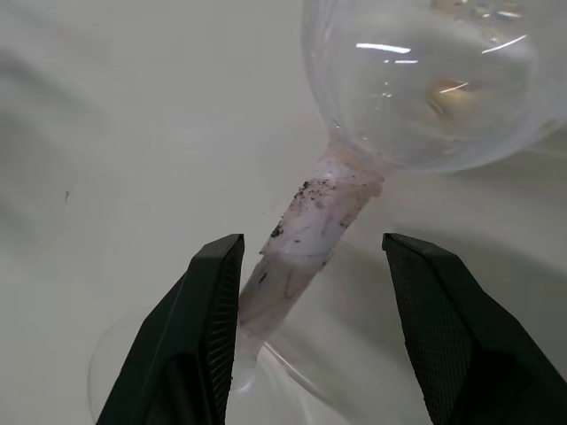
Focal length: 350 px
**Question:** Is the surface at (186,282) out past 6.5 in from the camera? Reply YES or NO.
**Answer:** NO

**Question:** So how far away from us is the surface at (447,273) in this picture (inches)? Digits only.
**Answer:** 2.9

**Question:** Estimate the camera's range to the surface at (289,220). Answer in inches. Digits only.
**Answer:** 3.7

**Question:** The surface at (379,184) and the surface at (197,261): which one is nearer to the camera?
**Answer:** surface at (197,261)

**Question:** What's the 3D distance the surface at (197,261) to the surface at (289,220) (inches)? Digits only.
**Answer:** 1.1

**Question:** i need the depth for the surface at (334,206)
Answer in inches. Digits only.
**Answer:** 3.6

